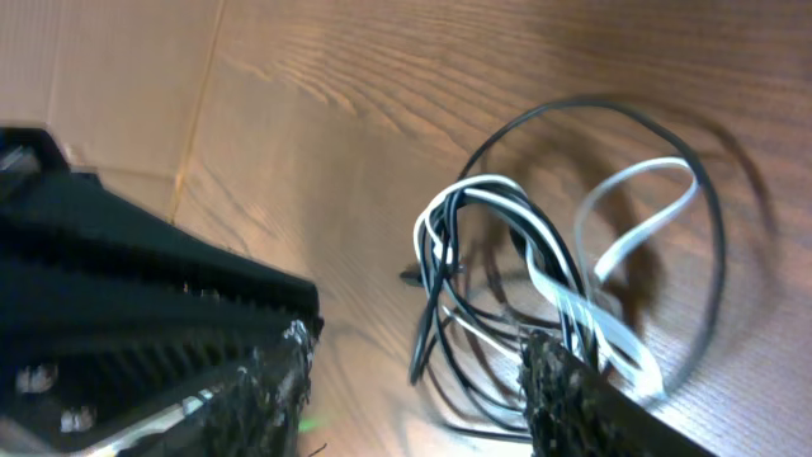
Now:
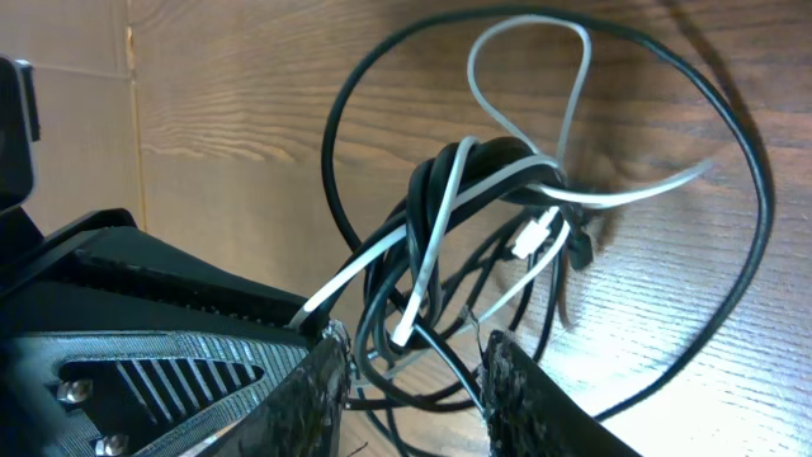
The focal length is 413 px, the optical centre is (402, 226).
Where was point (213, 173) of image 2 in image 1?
[275, 99]
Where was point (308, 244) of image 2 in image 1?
[343, 193]
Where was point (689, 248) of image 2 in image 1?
[689, 310]
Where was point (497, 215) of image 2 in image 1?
hidden
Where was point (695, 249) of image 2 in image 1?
[694, 313]
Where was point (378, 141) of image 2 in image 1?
[441, 122]
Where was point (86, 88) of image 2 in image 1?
out of view
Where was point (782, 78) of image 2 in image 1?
out of view
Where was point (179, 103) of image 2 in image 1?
[264, 23]
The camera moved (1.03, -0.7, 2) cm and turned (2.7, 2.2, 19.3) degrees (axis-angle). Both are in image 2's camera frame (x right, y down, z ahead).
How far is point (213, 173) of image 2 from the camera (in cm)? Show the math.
Same point in image 1: (275, 99)
Lens distortion: small
Without the rotation = (275, 99) rotated by (-2.7, -2.2, -19.3) degrees = (227, 170)
Disparity in x = 227 − 213 = 14 px
Pixels from centre = 227 − 402 = -175 px
Depth = (focal length × move right − pixels from centre × move ahead) ÷ disparity = (413 × 1.03 − (-175) × 2) ÷ 14 = (425.39 − (-350)) ÷ 14 = 775.39 ÷ 14 = 55.4 cm
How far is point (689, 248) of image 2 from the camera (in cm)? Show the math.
Same point in image 1: (689, 310)
Lens distortion: small
Without the rotation = (689, 310) rotated by (-2.7, -2.2, -19.3) degrees = (682, 232)
Disparity in y = 232 − 248 = -16 px
Pixels from centre = 232 − 226 = 6 px
Depth = (focal length × move down − pixels from centre × move ahead) ÷ disparity = (413 × (-0.7) − 6 × 2) ÷ (-16) = (-289.1 − 12) ÷ (-16) = -301.1 ÷ (-16) = 18.8 cm
